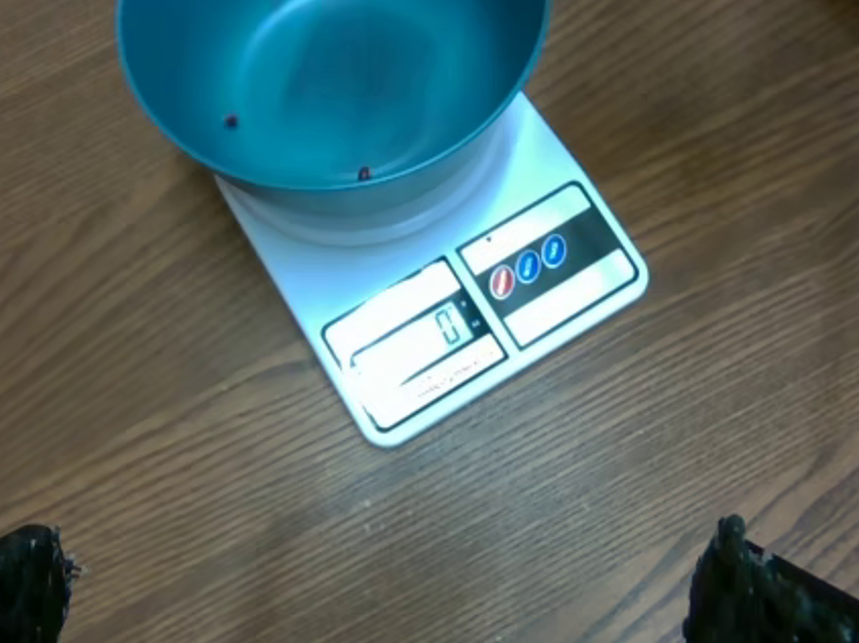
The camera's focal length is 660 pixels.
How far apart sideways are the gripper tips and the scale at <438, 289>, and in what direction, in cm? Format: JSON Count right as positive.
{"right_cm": 2.3}
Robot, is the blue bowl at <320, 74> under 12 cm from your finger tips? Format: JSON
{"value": false}
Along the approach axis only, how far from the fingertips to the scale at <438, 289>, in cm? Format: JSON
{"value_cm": 21.2}
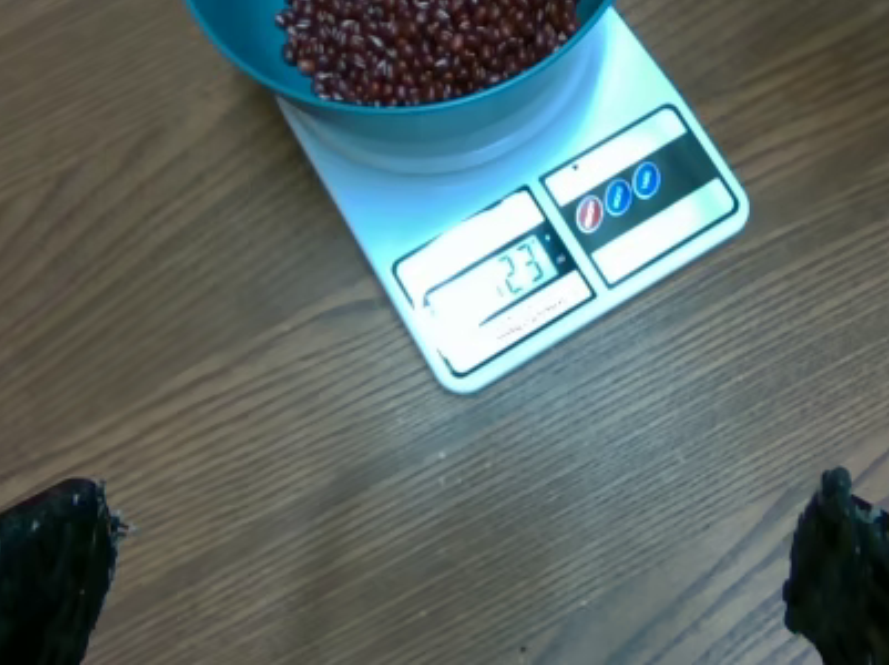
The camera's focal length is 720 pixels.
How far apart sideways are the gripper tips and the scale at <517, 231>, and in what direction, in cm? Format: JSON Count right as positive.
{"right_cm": 2.3}
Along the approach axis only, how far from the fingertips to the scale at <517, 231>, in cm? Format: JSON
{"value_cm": 21.1}
